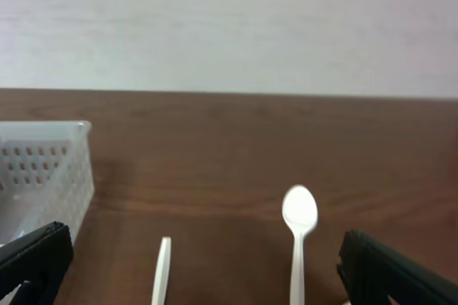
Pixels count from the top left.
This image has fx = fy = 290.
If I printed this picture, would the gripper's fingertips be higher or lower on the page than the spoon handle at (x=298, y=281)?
Higher
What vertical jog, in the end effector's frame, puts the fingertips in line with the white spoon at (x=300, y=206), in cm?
down 13.3
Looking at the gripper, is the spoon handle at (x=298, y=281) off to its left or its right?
right
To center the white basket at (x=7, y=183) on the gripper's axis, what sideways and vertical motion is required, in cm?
left 23.7, then down 11.5
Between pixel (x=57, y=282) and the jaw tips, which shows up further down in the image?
Pixel (x=57, y=282)
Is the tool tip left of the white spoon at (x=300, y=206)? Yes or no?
Yes
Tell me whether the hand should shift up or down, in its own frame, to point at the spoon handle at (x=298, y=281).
down
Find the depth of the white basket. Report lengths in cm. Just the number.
34.4
